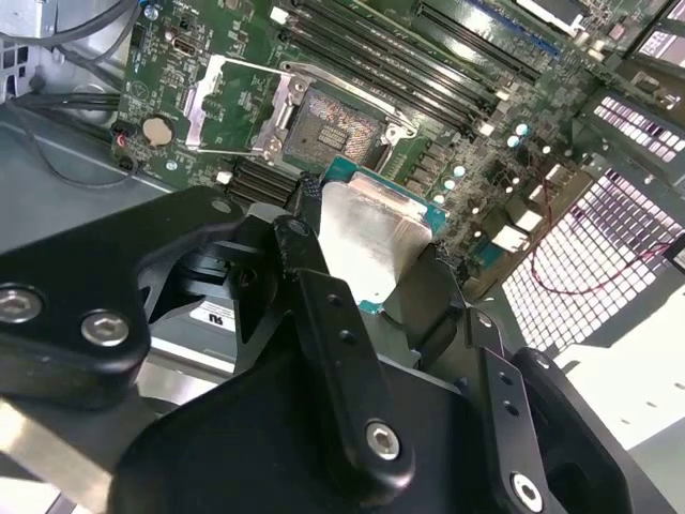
1. Quick one: depth of the cpu cover at (230, 102) in millimetres?
289
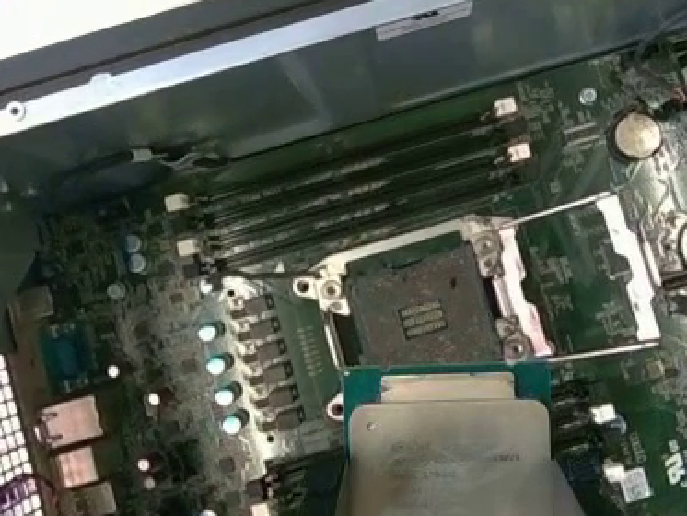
2. Quick one: depth of the coin battery at (636, 135) in millimetres?
308
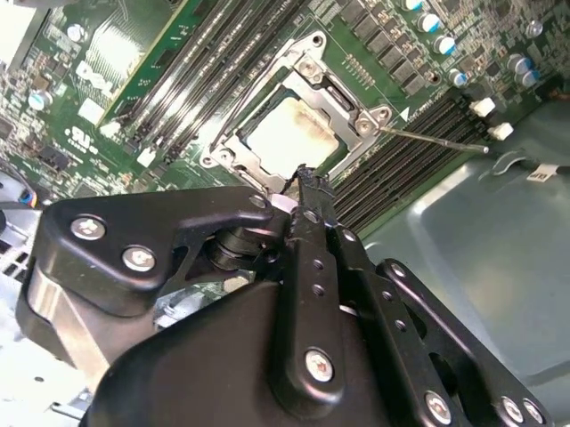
3. Quick one: depth of the thin metal locking lever at (436, 140) in millimetres?
210
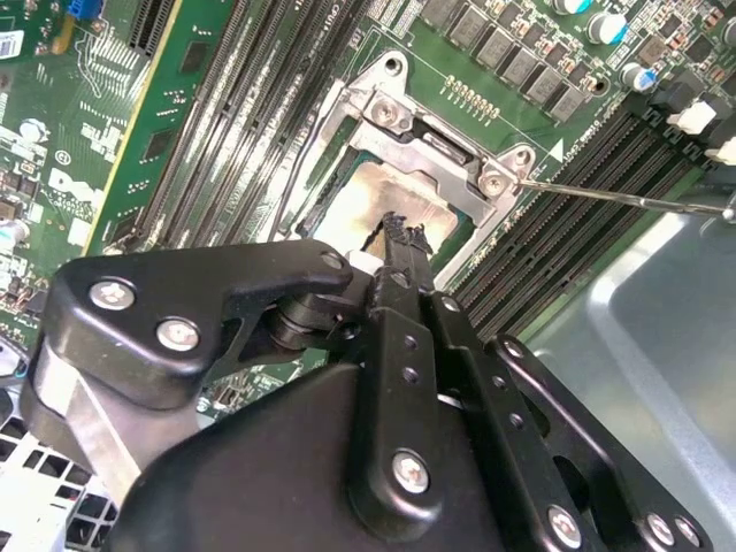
4. Quick one: depth of the cpu cover at (438, 147) in millimetres?
155
